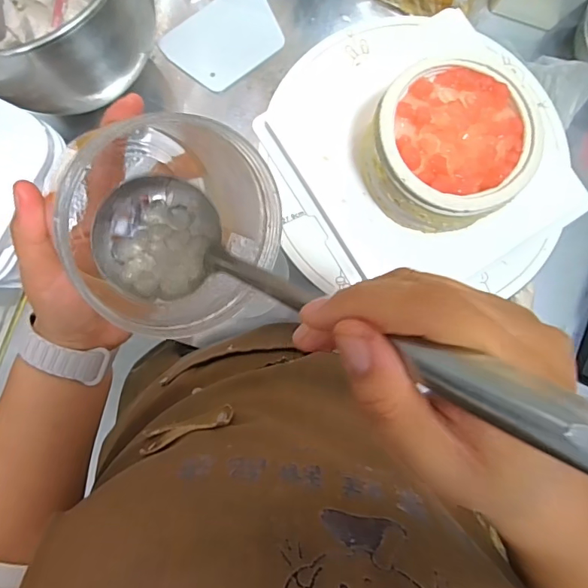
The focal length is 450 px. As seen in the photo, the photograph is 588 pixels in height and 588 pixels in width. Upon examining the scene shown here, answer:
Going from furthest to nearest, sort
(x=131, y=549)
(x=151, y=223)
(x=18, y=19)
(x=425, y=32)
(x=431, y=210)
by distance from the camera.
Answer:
(x=18, y=19) > (x=425, y=32) > (x=431, y=210) > (x=151, y=223) > (x=131, y=549)

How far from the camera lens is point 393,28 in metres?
0.414

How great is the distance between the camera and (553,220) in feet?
1.396

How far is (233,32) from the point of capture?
54.4 centimetres

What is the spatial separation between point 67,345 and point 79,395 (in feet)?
0.118

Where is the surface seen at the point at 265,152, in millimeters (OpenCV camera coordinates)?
(-26, -133, 401)

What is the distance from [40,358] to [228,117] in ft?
1.232

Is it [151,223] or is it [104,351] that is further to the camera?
[104,351]

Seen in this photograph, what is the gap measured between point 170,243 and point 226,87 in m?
0.382

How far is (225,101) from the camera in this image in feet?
1.771

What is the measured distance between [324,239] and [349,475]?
0.208 m

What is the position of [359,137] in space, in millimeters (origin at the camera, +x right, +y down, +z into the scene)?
(57, -141, 390)

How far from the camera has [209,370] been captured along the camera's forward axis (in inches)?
15.75

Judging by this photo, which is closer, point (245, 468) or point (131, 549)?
point (131, 549)

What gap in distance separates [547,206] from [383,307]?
0.359 m

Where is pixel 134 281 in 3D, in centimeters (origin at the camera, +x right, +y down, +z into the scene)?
(-8.4, -0.8, 23.4)

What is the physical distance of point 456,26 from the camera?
0.414 meters

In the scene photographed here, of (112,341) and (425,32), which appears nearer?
(112,341)

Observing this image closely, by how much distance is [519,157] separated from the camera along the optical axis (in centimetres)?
33.3

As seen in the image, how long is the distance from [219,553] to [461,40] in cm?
45.1

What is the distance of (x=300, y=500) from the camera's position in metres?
0.235

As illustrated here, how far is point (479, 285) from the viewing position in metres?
0.424

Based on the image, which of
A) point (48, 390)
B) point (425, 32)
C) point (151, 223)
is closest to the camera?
point (151, 223)
